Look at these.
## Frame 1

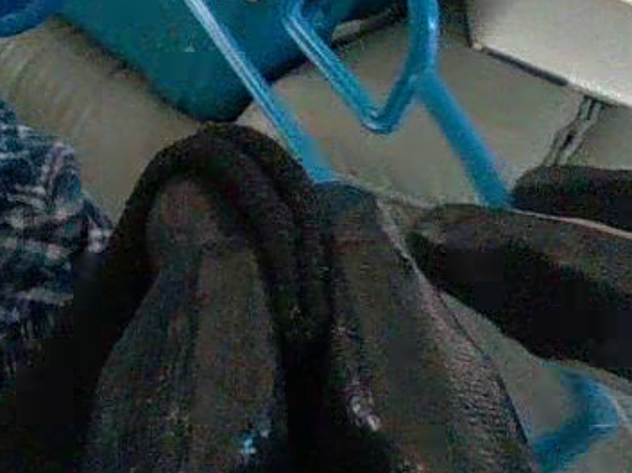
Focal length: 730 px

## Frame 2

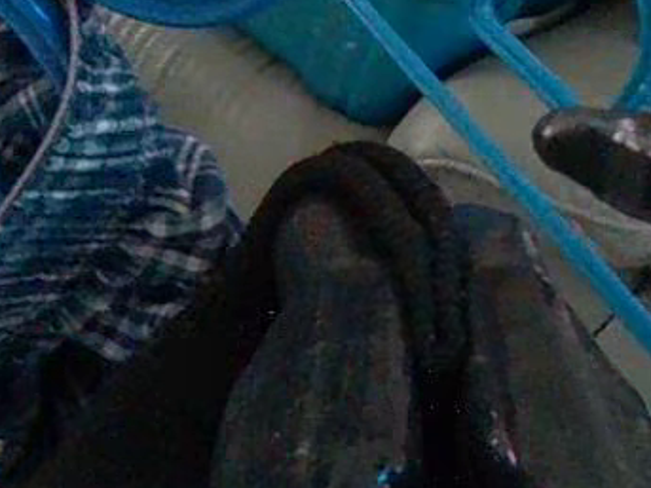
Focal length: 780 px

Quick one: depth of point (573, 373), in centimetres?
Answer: 6.6 cm, roughly.
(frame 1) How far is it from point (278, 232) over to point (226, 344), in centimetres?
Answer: Estimated: 1.7 cm.
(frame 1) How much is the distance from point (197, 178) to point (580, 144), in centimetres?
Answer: Approximately 56.4 cm.
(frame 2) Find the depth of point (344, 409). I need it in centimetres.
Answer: The depth is 6.3 cm.
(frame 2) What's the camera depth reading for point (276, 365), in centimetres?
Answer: Point (276, 365) sits about 6.9 cm away.
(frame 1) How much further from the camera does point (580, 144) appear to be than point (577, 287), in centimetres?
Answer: Around 45.2 cm, I think.
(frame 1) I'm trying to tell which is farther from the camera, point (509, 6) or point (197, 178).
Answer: That would be point (509, 6).
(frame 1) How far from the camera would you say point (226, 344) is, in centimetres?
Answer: 6.4 cm or so.
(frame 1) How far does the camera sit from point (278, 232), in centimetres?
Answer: It's roughly 7.7 cm from the lens.
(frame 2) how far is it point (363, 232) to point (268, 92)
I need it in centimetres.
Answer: 58.9 cm or so.
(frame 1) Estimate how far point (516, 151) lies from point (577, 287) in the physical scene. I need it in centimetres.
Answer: About 43.1 cm, straight-line.
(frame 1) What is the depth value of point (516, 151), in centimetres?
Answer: Point (516, 151) sits about 57.0 cm away.
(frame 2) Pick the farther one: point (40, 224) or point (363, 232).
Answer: Probably point (40, 224).
